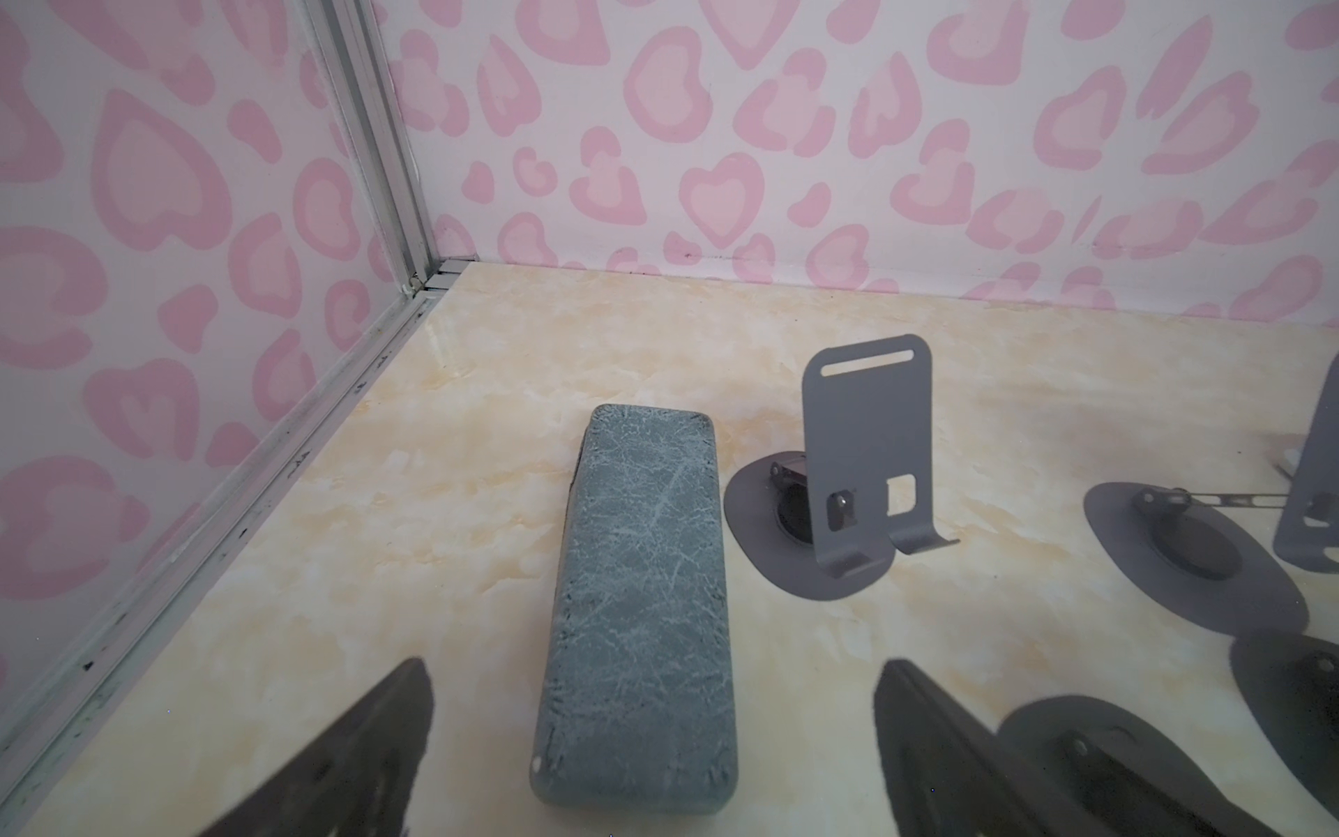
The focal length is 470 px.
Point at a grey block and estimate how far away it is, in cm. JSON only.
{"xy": [634, 730], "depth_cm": 15.0}
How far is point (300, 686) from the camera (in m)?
0.18
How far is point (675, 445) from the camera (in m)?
0.23
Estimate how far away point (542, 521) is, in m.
0.24
